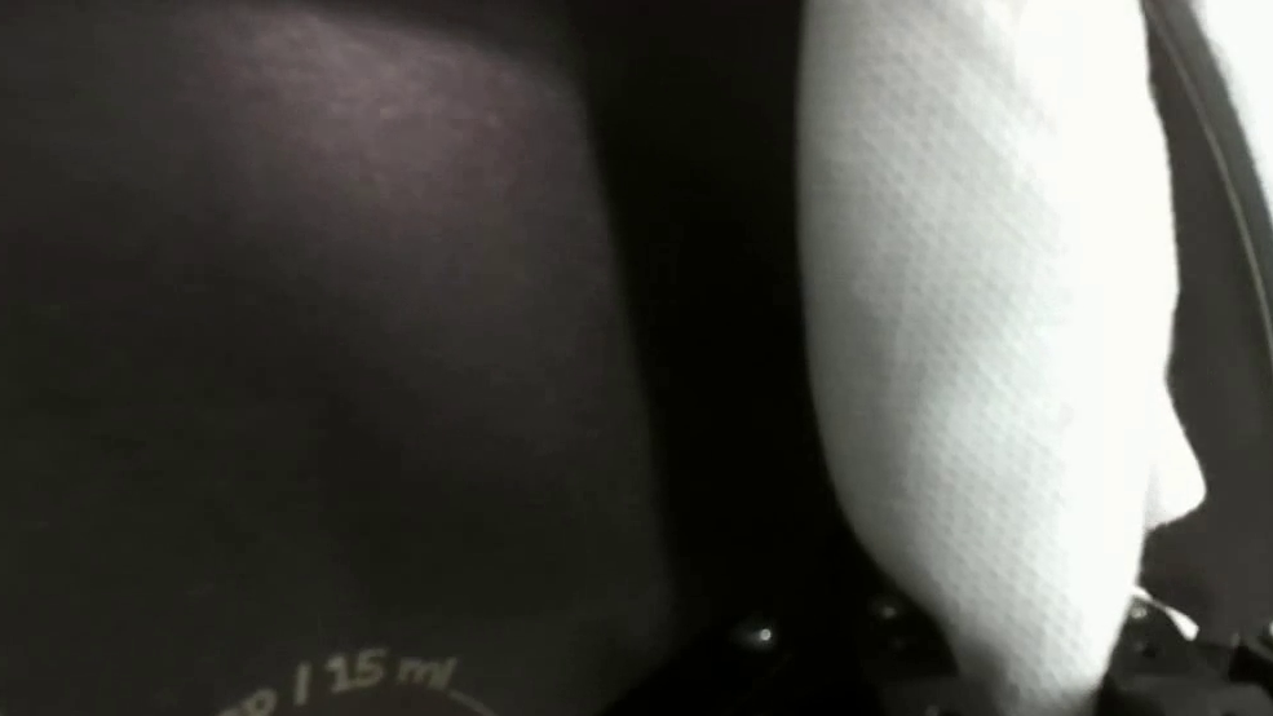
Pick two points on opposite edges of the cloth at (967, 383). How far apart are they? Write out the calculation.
Physical size ~ 4.7 cm
Edges: (815, 400), (1167, 362)
Size in pixels = sqrt((1167 - 815)**2 + (400 - 362)**2) = 354 px
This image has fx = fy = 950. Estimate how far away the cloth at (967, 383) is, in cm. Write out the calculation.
Distance = focal length * physical size / size in pixels = 950 * 4.7 / 354 = 12.6 cm
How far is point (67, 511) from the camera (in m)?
0.117
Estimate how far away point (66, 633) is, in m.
0.119
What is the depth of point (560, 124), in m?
0.137
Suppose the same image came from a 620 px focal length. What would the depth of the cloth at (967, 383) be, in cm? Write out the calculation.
Distance = focal length * physical size / size in pixels = 620 * 4.7 / 354 = 8.2 cm
